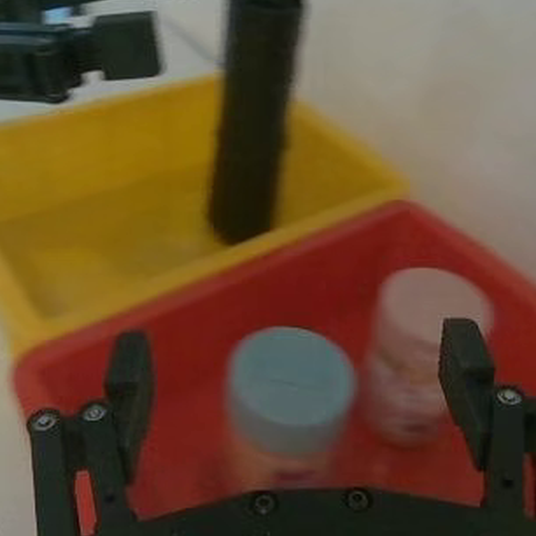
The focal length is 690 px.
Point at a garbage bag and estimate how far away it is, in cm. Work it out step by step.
Pixel: (254, 112)
Endpoints: (222, 110), (288, 117)
Size in the image = √((288 - 222)² + (117 - 110)²) = 66 px
Actual size ≈ 3.7 cm
Depth = focal length × actual size / size in the image = 690 × 3.7 / 66 = 38.7 cm
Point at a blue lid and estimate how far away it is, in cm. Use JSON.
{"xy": [288, 389], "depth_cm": 26.9}
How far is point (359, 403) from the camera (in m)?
0.357
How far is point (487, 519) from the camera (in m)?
0.105
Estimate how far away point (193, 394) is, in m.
0.355
